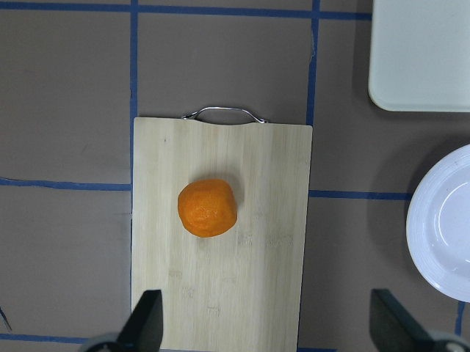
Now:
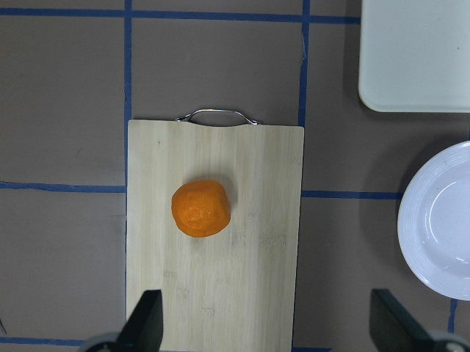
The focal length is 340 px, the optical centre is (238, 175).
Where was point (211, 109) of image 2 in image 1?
[218, 107]
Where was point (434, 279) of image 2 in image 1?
[441, 281]
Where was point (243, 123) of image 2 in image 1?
[250, 121]
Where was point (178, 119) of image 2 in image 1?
[184, 117]
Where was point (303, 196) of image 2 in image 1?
[310, 196]
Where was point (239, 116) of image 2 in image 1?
[247, 114]
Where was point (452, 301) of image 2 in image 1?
[459, 304]
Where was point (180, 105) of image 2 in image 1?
[186, 103]
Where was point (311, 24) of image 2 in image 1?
[320, 20]
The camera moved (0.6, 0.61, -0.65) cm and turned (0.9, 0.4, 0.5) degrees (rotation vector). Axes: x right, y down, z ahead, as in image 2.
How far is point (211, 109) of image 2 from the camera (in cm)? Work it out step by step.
In image 1: (218, 107)
Lens distortion: small
With the camera's turn undone = (218, 107) rotated by (-0.9, -0.4, -0.5) degrees = (215, 113)
Parallax in x = 215 − 211 = 4 px, too small to triangulate
Depth by eye ≈ 47.1 cm
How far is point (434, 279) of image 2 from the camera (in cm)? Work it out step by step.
In image 1: (441, 281)
Lens distortion: small
With the camera's turn undone = (441, 281) rotated by (-0.9, -0.4, -0.5) degrees = (440, 285)
Parallax in x = 440 − 434 = 6 px, too small to triangulate
Depth by eye ≈ 47.5 cm
